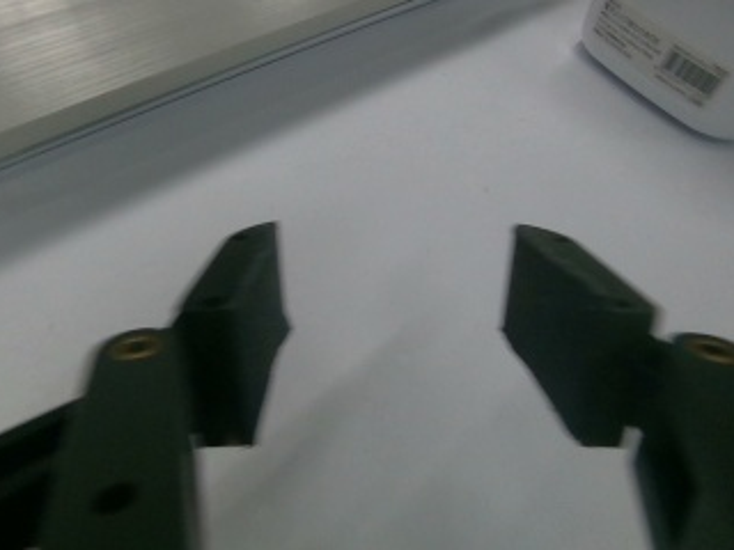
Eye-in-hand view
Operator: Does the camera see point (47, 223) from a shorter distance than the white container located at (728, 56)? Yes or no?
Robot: yes
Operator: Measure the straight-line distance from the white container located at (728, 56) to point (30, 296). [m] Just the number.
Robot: 0.268
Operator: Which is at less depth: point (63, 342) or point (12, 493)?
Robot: point (12, 493)
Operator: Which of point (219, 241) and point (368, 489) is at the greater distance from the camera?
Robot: point (219, 241)
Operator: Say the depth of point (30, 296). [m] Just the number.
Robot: 0.152
